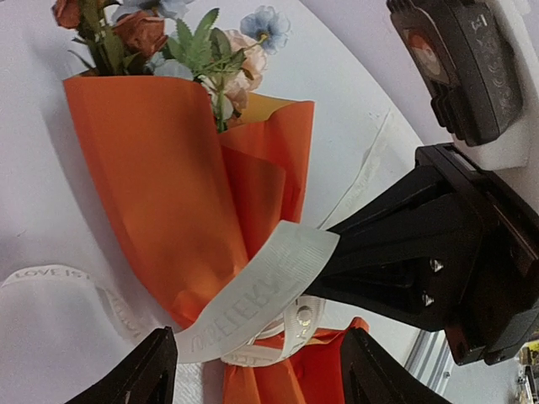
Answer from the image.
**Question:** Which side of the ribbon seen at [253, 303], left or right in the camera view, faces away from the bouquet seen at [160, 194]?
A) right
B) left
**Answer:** A

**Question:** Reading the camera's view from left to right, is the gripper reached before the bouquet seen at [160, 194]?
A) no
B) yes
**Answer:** A

